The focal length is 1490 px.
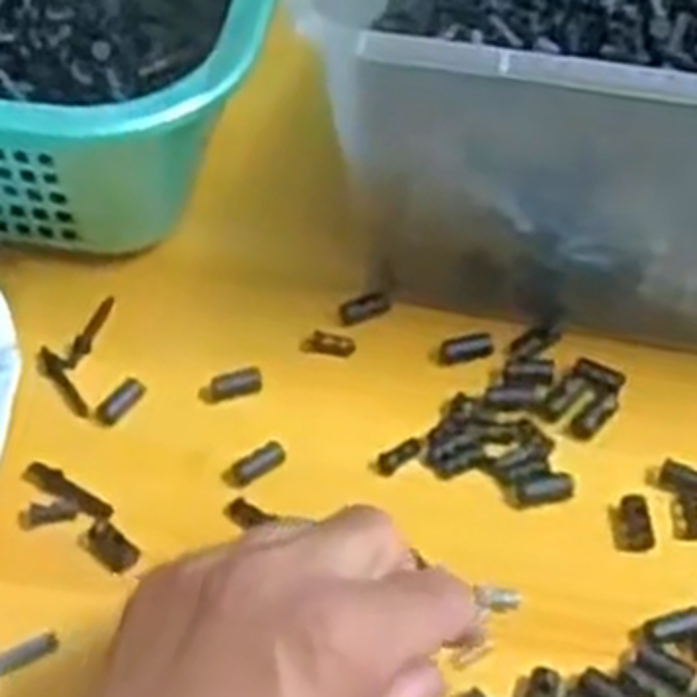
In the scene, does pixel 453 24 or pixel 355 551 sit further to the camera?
pixel 453 24

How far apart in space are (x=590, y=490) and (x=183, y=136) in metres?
0.200

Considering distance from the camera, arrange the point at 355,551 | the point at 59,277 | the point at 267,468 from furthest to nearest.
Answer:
the point at 59,277 → the point at 267,468 → the point at 355,551

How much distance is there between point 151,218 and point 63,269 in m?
0.041

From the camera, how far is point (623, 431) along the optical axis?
541 millimetres

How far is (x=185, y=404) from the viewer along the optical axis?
1.796 ft

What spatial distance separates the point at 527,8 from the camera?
1.931 feet

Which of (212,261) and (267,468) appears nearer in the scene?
(267,468)

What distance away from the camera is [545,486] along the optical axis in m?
0.522

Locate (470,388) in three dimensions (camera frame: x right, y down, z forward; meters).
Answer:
(0.044, 0.014, 0.554)

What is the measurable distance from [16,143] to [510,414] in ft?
0.678

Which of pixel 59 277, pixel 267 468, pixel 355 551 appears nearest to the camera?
pixel 355 551

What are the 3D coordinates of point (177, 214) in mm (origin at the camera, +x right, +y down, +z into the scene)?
(-69, -54, 593)

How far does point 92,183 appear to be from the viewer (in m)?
0.554

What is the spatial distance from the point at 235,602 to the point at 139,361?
0.184m

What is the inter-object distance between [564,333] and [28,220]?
0.208 meters

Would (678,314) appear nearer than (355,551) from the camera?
No

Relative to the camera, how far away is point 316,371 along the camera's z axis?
559 mm

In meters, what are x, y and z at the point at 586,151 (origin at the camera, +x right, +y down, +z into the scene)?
(0.090, -0.075, 0.576)

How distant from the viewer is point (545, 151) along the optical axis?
0.576m

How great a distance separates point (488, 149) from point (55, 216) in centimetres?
16.8

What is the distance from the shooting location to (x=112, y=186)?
0.559 meters

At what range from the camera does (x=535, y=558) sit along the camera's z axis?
509 mm
